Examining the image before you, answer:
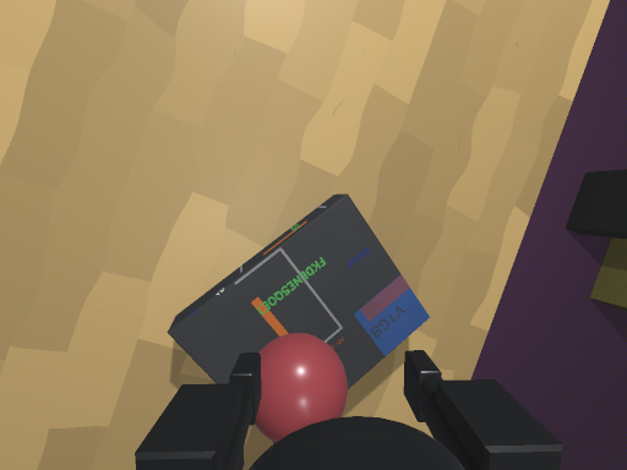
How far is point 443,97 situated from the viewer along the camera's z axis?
0.24 metres

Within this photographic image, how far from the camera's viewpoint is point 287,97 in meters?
0.21

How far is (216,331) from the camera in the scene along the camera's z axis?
18.6cm

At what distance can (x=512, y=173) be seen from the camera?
0.863 ft

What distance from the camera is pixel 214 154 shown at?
7.97 inches

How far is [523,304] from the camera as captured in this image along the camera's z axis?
1428 mm

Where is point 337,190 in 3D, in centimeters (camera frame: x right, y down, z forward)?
(1.8, -3.3, 22.6)

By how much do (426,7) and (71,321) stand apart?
1.073 feet

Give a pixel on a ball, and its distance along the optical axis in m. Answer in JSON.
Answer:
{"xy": [299, 384], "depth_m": 0.147}

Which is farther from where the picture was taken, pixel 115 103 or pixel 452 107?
pixel 452 107

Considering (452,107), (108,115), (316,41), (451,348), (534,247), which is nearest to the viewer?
(108,115)

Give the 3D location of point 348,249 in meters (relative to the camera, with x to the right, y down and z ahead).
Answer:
(0.023, 0.009, 0.202)

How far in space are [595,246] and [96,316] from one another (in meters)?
2.01

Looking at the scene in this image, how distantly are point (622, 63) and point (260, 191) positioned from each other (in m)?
2.05

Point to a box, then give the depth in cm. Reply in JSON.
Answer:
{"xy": [307, 295], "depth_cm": 19.8}

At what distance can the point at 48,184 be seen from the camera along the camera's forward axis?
181 mm

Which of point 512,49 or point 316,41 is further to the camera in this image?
point 512,49

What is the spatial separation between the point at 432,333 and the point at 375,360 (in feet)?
0.24

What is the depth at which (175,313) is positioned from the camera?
0.21 m
